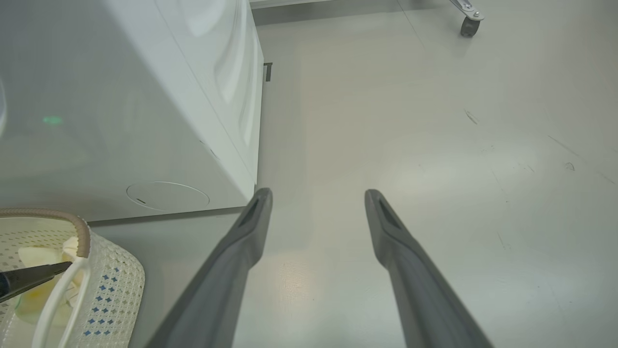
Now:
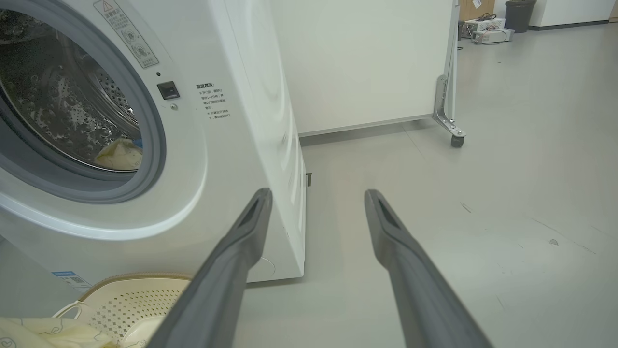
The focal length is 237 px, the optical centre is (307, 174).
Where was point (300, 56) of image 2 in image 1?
out of view
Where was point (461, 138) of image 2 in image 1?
[477, 23]
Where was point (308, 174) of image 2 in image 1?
[267, 64]
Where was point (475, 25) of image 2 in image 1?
out of view
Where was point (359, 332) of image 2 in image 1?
[322, 274]
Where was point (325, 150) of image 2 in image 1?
[293, 29]
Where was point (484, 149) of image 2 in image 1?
[500, 41]
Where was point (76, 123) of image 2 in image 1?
out of view
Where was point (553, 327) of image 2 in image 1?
[556, 271]
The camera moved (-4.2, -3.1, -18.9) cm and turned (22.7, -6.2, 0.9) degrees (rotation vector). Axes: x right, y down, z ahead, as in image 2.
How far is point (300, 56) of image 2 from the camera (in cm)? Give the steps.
Same point in image 1: out of view, so can't triangulate
Estimated depth ≈ 88.5 cm
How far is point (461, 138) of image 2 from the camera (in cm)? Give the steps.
Same point in image 1: (477, 23)
Lens distortion: too large to triangulate
Estimated depth ≈ 89.8 cm
